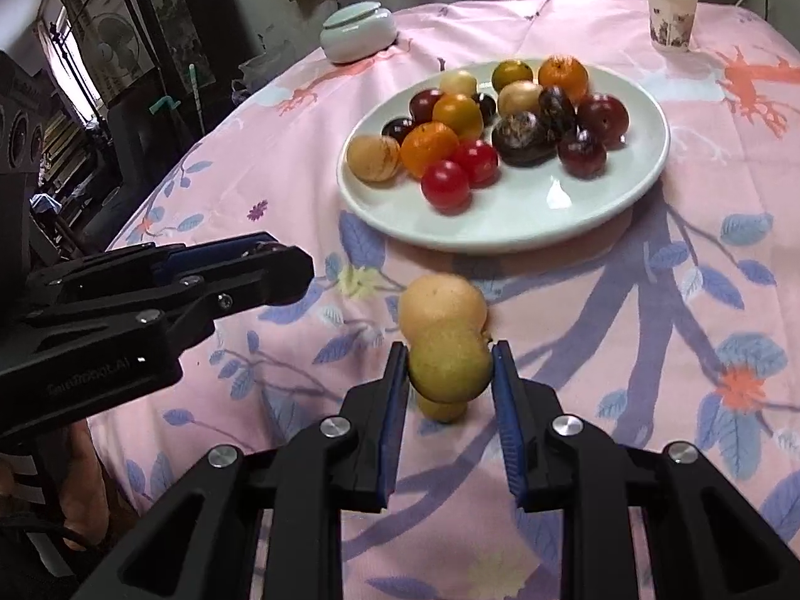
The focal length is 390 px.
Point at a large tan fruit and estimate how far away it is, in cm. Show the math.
Pixel: (437, 297)
Edges: (398, 311), (484, 298)
Apparent size = √((484 − 398)² + (311 − 298)²) = 87 px
True size ≈ 4.4 cm
Depth = focal length × true size ÷ apparent size = 390 × 4.4 ÷ 87 = 19.7 cm
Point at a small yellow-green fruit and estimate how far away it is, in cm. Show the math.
Pixel: (448, 357)
Edges: (408, 368), (491, 356)
Apparent size = √((491 − 408)² + (368 − 356)²) = 84 px
True size ≈ 2.4 cm
Depth = focal length × true size ÷ apparent size = 390 × 2.4 ÷ 84 = 11.1 cm
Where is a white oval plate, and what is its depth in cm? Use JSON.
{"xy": [539, 207], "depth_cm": 24.8}
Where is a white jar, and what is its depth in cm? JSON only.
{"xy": [357, 31], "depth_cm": 55.2}
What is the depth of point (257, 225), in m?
0.323
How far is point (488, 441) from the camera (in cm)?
16.2
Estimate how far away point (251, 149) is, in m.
0.440
